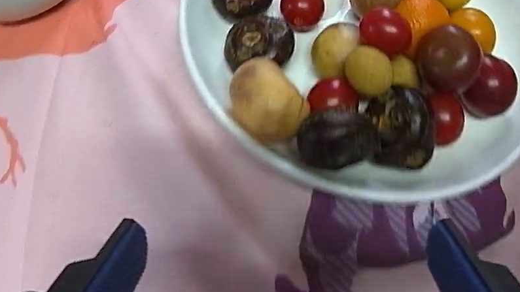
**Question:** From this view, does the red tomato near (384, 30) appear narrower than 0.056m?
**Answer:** Yep.

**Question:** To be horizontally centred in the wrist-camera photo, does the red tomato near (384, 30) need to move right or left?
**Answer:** Left.

